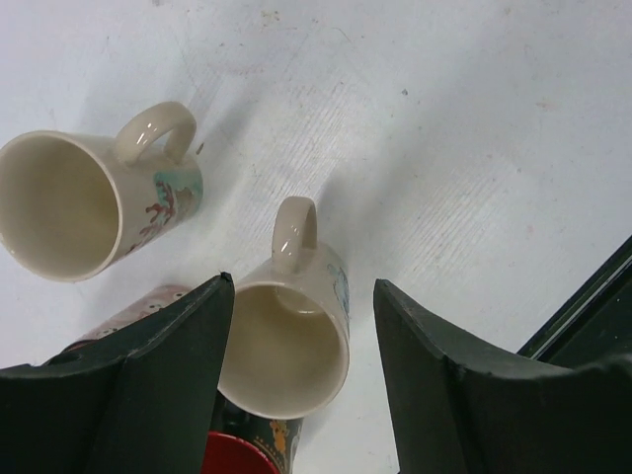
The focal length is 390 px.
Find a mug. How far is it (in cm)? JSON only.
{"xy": [86, 197], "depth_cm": 30.3}
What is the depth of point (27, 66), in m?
0.354
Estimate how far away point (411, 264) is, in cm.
34.8
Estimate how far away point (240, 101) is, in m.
0.336
